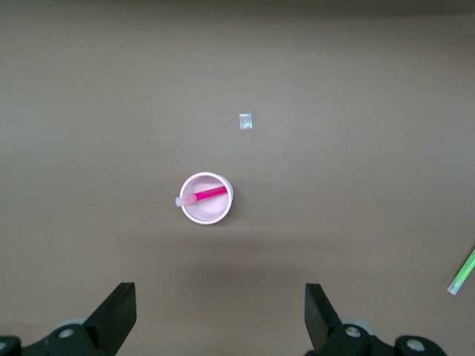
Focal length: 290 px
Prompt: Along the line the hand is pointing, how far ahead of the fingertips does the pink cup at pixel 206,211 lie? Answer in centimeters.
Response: The pink cup at pixel 206,211 is 42.2 cm ahead.

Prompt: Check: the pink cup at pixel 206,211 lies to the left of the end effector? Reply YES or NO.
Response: YES.

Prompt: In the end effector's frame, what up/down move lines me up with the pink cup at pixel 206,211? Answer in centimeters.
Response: The gripper should go 3.7 cm down.

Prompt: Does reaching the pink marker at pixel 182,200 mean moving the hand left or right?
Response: Pretty sure it's left.

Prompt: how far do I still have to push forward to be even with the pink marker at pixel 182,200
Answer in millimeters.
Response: That'd be 331 mm.

